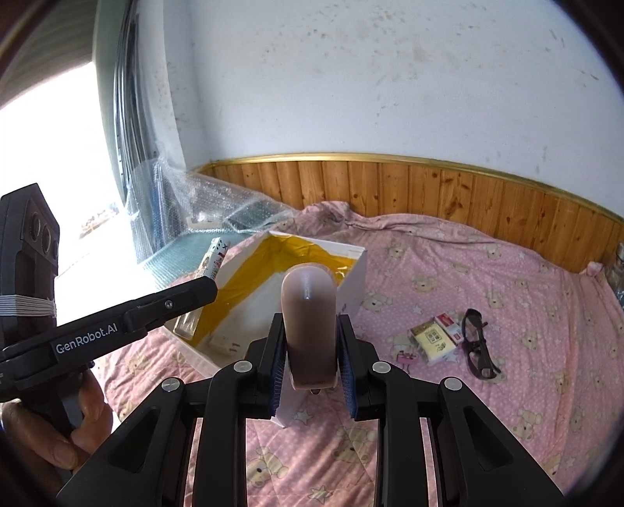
Q: 120 cm: is the point at column 312, row 196 farther than that from the camera? True or false?
A: false
Q: 130 cm: is the point at column 286, row 107 farther than that from the camera? True or false?
A: false
Q: 30 cm: is the point at column 418, row 164 farther than that from the camera? True or false?
A: true
Q: 100 cm: is the point at column 485, row 259 farther than that from the camera? True or false?
A: false
Q: 90 cm: is the point at column 261, row 240 farther than that from the camera? True or false?
A: false
Q: 60 cm: is the point at column 217, row 305 farther than that from the camera? True or false?
A: false
